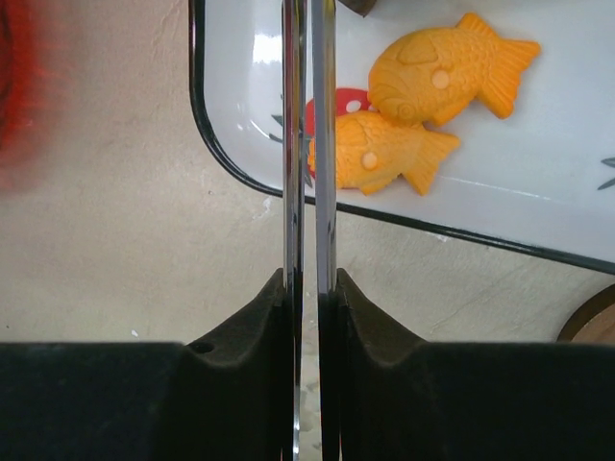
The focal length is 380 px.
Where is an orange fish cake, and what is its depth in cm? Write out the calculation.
Position in the image: (430, 74)
Endpoints: (369, 78), (531, 60)
Size in pixels = √((531 − 369)² + (78 − 60)²) = 163 px
True size ≈ 6.1 cm
Depth = focal length × true size ÷ size in pixels = 380 × 6.1 ÷ 163 = 14.2 cm
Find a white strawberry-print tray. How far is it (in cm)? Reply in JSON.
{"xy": [526, 186], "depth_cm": 16.4}
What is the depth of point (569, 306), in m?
0.19
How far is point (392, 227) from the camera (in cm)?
19.2
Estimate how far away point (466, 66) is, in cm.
13.6
